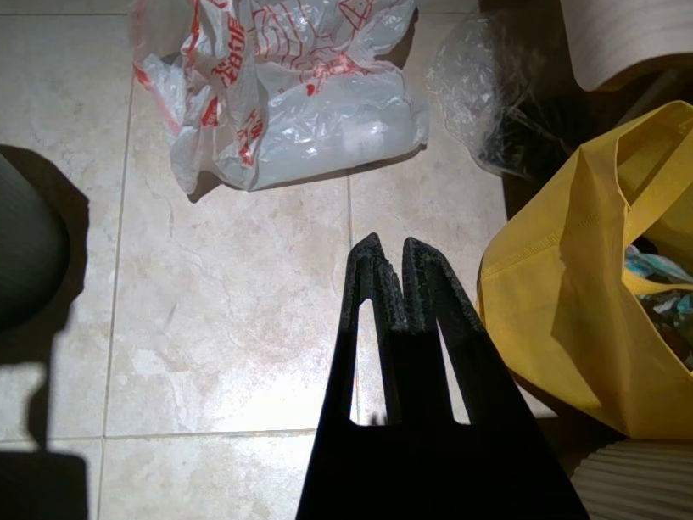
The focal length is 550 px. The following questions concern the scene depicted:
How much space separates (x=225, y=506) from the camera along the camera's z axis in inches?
24.86

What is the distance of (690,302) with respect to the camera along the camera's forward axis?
1.667 feet

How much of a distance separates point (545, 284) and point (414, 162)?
0.276 metres

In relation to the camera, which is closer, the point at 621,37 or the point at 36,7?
the point at 621,37

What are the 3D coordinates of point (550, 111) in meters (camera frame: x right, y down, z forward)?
(0.267, -0.193, 0.714)

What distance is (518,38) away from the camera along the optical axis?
0.752 meters

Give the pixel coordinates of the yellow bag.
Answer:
(669, 284)

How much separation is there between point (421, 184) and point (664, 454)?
1.447 ft

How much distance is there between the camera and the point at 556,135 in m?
0.705

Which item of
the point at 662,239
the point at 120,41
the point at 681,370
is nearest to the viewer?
the point at 681,370

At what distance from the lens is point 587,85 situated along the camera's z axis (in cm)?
40.0

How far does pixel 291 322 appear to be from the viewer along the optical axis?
695 mm

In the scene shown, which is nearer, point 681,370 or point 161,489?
point 681,370

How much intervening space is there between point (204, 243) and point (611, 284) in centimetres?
49.6

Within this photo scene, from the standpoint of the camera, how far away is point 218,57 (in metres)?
0.528

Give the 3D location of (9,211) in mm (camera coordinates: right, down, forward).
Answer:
(-345, -49, 567)

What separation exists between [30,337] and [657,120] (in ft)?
2.337

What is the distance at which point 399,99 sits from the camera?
0.694 meters
